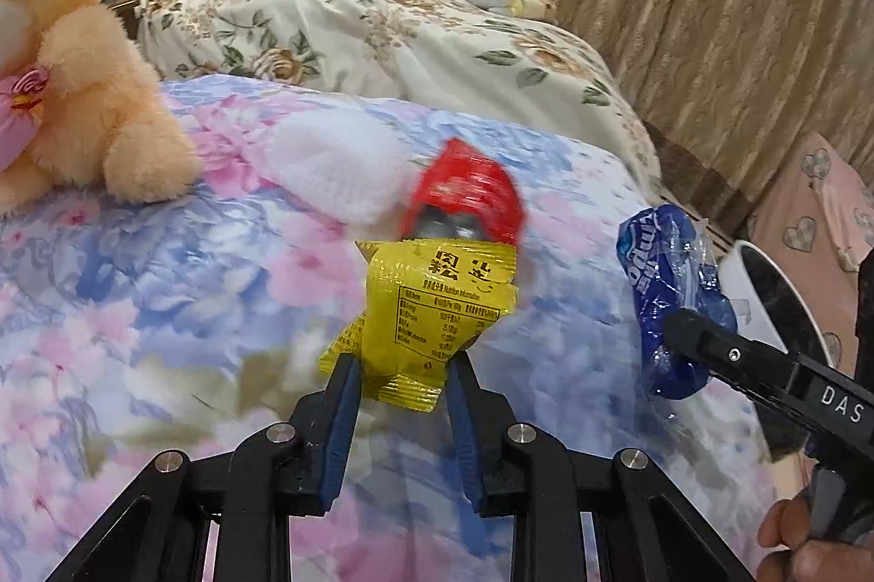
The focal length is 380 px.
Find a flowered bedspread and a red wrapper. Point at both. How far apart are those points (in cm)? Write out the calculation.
Flowered bedspread: pixel (78, 305), depth: about 13.5 cm
Red wrapper: pixel (466, 191), depth: about 17.5 cm
Gap in the image plane: about 19.5 cm
Depth gap = 17.5 - 13.5 = 4.0 cm
Straight-line distance = sqrt(gap in the image plane^2 + depth gap^2) = sqrt(19.5^2 + 4.0^2) = 19.9 cm
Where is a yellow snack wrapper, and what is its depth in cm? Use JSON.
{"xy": [436, 305], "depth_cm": 11.0}
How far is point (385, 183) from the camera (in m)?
0.186
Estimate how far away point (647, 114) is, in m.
1.416
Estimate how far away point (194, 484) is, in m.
0.062
